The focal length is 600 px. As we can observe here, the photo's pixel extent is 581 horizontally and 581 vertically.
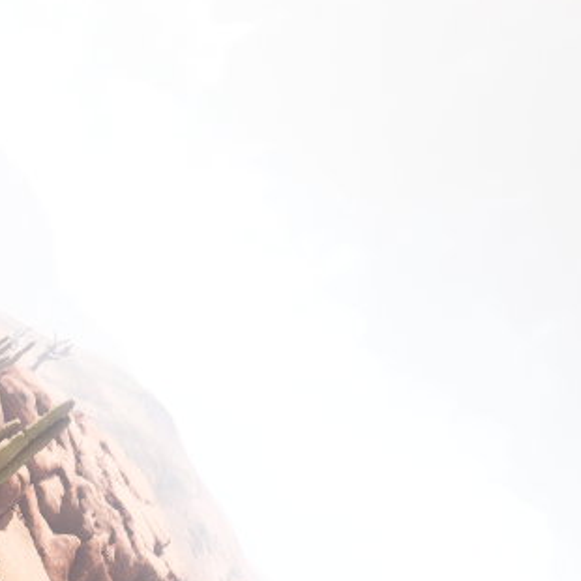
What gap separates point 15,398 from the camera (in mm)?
24105

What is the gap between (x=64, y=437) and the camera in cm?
2572

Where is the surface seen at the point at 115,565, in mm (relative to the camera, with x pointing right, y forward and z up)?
(-6748, 23512, -9722)

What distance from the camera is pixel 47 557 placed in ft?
70.9

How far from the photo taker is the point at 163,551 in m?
28.5

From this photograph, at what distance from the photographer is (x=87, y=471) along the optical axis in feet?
83.9

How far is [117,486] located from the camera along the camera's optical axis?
2616 centimetres

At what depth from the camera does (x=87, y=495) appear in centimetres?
2425

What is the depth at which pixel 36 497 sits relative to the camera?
2262 centimetres

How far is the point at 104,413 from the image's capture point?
80016 millimetres
